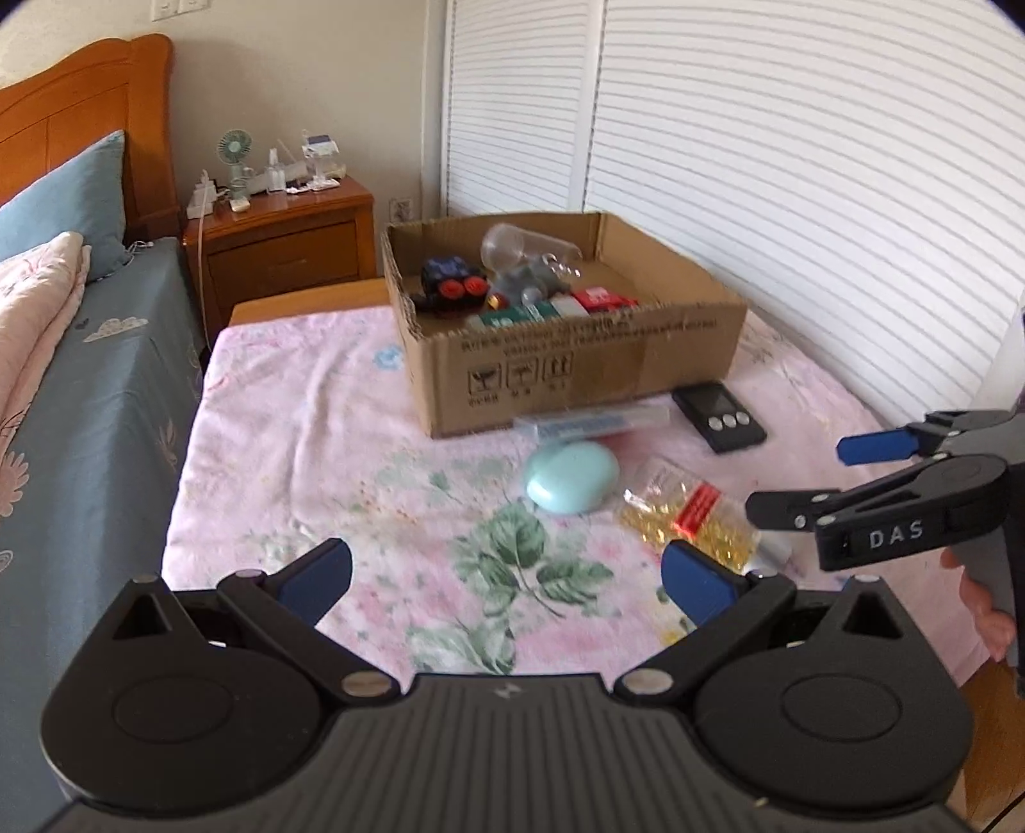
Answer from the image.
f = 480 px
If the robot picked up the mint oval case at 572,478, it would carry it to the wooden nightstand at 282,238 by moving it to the left in the frame.
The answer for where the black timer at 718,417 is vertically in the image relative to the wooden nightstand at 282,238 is down.
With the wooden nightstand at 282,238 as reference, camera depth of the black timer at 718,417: closer.
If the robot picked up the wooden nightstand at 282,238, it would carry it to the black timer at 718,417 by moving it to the right in the frame.
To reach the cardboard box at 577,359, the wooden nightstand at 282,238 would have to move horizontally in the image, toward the right.
